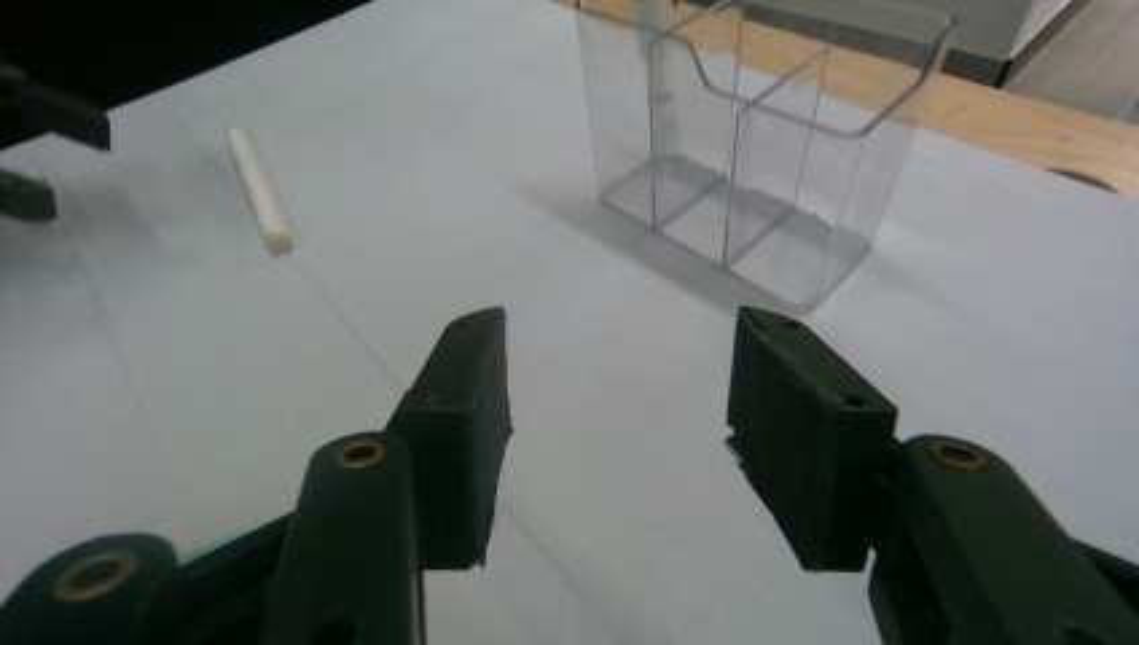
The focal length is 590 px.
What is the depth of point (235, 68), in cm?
48.2
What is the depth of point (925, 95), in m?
0.204
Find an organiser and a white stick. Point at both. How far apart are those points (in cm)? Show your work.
Organiser: at (793, 173), depth ~ 20.5 cm
White stick: at (267, 205), depth ~ 33.3 cm
Gap in the image plane ~ 25.2 cm
Depth gap = 33.3 - 20.5 = 12.8 cm
Total distance = sqrt(gap in the image plane**2 + depth gap**2) = sqrt(25.2**2 + 12.8**2) = 28.3 cm
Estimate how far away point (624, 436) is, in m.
0.219
